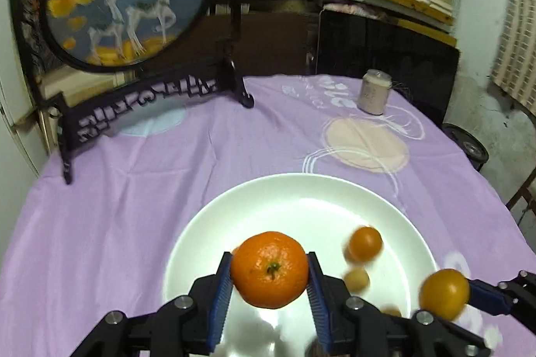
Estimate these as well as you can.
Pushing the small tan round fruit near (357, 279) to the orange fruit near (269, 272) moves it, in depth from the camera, closer
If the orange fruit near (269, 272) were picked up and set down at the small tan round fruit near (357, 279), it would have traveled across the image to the right.
